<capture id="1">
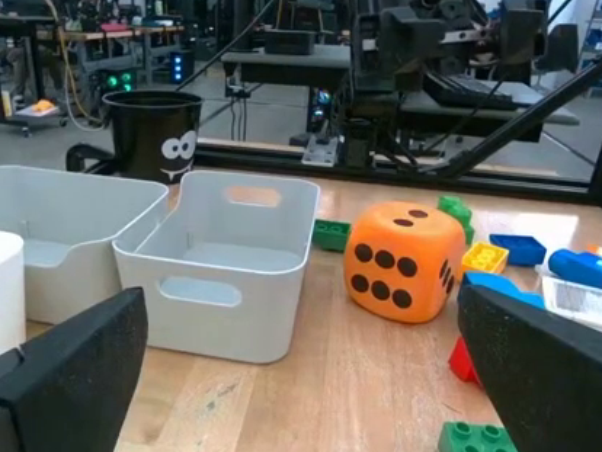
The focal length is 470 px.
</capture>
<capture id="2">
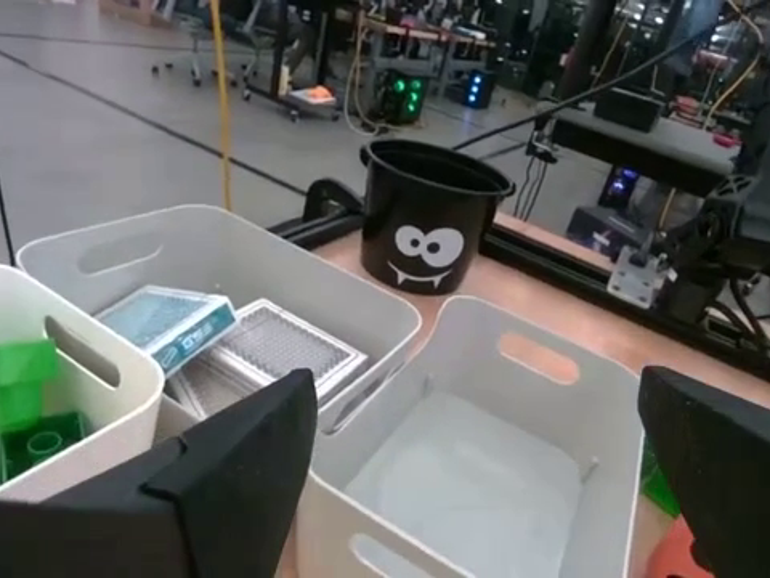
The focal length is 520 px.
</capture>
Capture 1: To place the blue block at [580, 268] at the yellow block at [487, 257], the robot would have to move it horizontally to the left in the image.
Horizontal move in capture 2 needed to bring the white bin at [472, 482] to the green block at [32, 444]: left.
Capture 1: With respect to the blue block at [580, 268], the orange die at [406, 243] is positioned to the left in the frame.
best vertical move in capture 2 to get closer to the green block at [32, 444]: down
